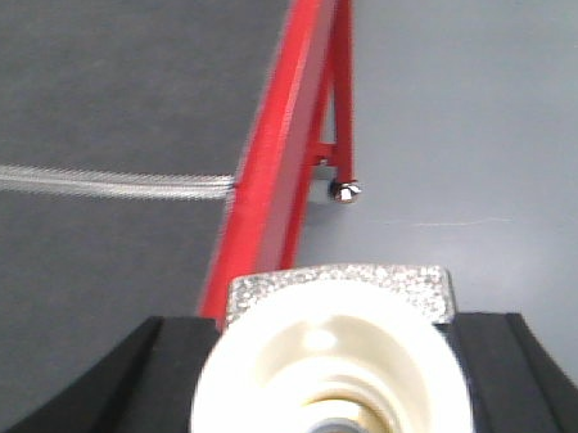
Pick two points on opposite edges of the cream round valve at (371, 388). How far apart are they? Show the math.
Actual size ≈ 4.0 cm
Endpoints: (195, 388), (468, 388)
Size in the image = 468 - 195 = 273 px
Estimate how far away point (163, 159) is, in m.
0.59
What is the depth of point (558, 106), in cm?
180.2
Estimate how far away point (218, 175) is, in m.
0.58
